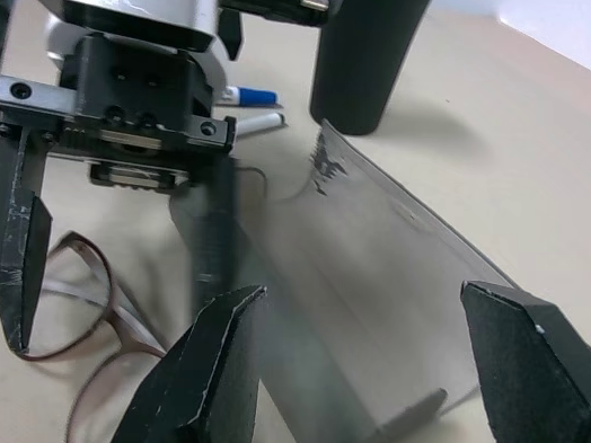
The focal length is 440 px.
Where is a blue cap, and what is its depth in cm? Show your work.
Pixel: (249, 97)
Endpoints: (239, 96), (276, 96)
Size in the image = 276 − 239 = 37 px
Real size ≈ 2.9 cm
Distance from the camera = focal length × real size ÷ size in the image = 440 × 2.9 ÷ 37 = 34.5 cm
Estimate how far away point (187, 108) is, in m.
0.145
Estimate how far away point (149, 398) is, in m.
0.065
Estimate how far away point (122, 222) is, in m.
0.223
